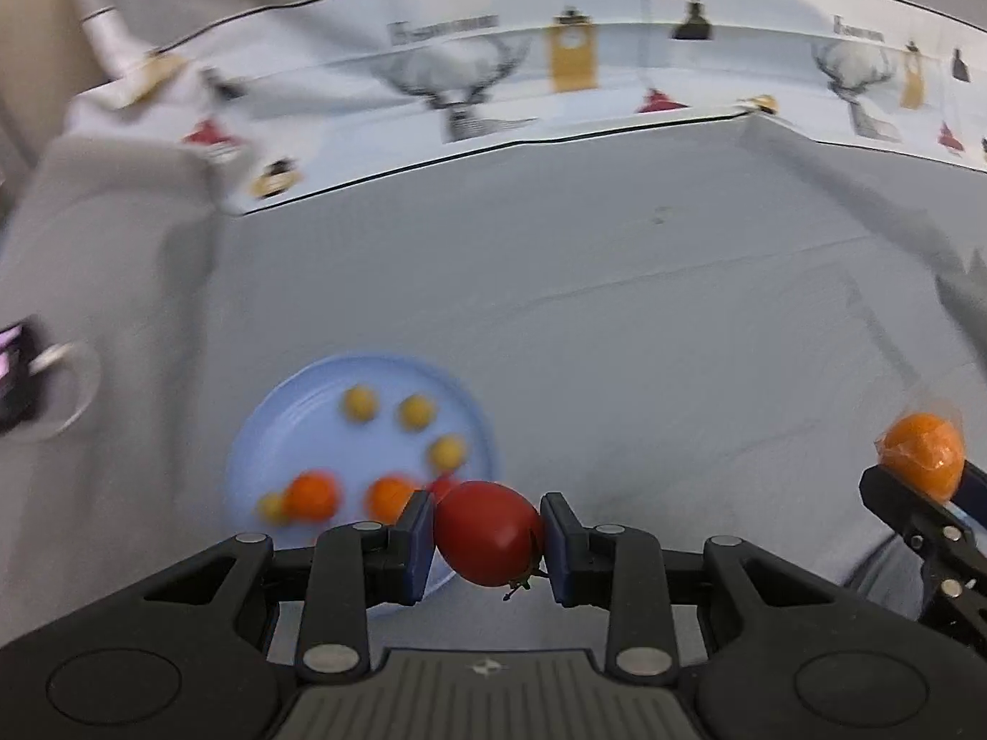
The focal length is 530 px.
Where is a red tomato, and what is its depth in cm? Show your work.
Position in the image: (488, 531)
Edge pixels: (488, 482), (488, 586)
Size in pixels = 586 - 482 = 104 px
True size ~ 2.8 cm
Distance from the camera = focal length * true size / size in pixels = 530 * 2.8 / 104 = 14.3 cm
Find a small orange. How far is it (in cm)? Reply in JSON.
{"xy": [313, 492], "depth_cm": 34.2}
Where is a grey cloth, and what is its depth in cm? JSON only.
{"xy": [686, 328], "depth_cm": 44.6}
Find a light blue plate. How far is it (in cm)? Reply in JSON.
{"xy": [297, 431], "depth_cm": 39.0}
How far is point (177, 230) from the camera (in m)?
0.397
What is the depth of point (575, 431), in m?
0.401
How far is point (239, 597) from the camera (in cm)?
7.2
